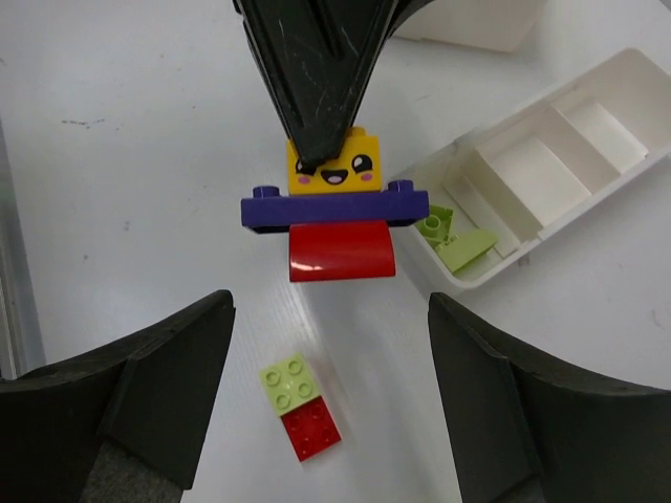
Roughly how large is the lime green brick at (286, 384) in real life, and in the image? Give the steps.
Physical size: about 3.1 cm
Opposite edges: (267, 394), (311, 373)
Size in pixels = sqrt((311 - 267)^2 + (394 - 373)^2) = 49 px
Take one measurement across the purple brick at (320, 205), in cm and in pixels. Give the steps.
Physical size: about 6.3 cm
Opposite edges: (241, 210), (428, 200)
Size in pixels = sqrt((428 - 241)^2 + (210 - 200)^2) = 187 px
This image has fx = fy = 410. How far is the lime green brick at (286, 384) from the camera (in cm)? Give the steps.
Depth = focal length * physical size / size in pixels = 410 * 3.1 / 49 = 25.9 cm
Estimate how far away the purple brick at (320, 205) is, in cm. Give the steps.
Depth = focal length * physical size / size in pixels = 410 * 6.3 / 187 = 13.8 cm
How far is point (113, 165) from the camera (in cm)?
37.0
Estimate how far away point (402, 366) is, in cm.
31.1
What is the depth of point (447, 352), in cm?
12.0
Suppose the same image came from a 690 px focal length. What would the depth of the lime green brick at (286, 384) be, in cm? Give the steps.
Depth = focal length * physical size / size in pixels = 690 * 3.1 / 49 = 43.7 cm
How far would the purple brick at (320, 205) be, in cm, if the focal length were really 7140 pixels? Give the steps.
Depth = focal length * physical size / size in pixels = 7140 * 6.3 / 187 = 240.5 cm
